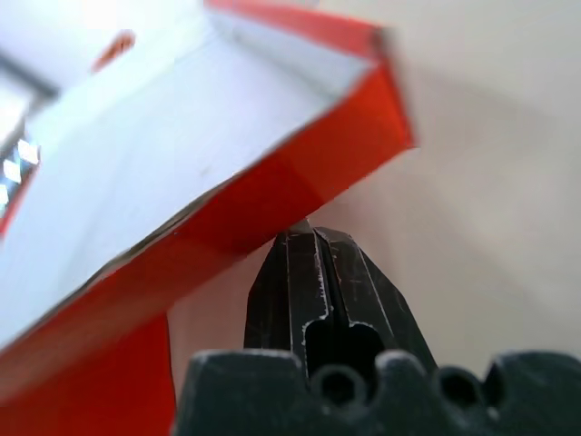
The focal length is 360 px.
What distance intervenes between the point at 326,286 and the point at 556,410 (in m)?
0.037

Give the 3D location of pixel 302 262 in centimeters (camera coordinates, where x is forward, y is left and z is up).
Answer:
(6.8, -0.3, -0.9)

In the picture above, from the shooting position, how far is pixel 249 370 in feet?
0.179

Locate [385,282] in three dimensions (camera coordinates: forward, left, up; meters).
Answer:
(0.069, -0.019, -0.013)

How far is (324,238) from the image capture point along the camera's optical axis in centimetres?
7.6

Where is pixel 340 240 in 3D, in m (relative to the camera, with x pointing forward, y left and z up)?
(0.076, -0.011, -0.005)

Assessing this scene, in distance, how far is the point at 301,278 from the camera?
0.214 ft

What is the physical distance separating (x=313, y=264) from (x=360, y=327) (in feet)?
0.046

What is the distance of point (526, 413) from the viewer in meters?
0.050

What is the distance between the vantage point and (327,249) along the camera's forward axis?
7.4 cm

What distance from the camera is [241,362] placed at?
0.055 meters

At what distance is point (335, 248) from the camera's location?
7.4 centimetres

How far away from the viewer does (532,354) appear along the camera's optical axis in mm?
56

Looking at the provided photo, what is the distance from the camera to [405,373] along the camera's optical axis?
0.190 ft
